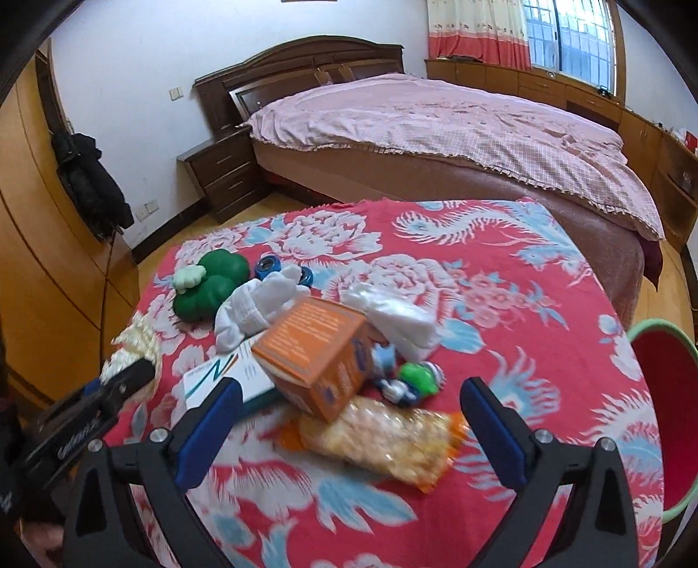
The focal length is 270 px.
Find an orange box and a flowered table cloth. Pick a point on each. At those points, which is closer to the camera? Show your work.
Orange box: at (316, 351), depth ≈ 12.3 cm
Flowered table cloth: at (524, 314), depth ≈ 18.8 cm
Comparison: 12.3 < 18.8
Closer to the camera: orange box
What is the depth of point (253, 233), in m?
0.327
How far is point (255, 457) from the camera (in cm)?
15.3
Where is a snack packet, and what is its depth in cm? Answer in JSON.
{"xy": [413, 444], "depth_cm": 13.0}
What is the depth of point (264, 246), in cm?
30.3
